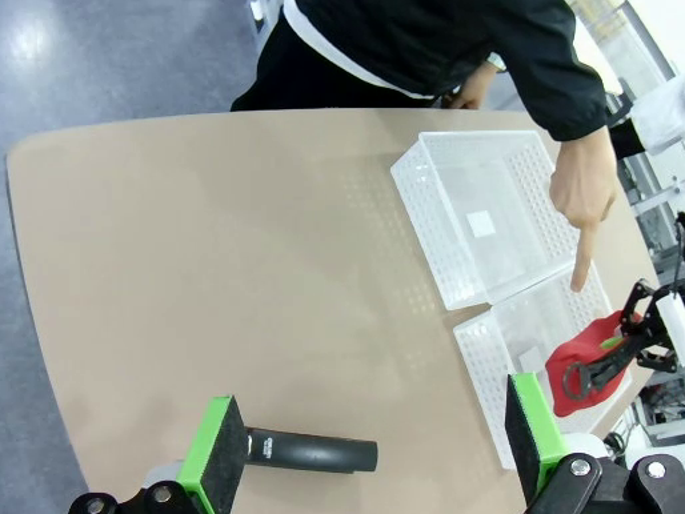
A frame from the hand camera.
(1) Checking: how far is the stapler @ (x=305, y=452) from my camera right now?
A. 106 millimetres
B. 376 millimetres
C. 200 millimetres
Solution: B.
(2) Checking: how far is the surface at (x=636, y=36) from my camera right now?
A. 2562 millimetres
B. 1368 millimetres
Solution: A.
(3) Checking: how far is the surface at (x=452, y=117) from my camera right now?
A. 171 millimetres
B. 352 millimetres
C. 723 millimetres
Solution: C.
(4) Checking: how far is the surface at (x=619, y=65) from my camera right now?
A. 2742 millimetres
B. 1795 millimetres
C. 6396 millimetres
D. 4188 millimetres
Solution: A.
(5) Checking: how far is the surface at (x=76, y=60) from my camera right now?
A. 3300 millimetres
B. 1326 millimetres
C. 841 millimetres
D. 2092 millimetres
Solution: B.
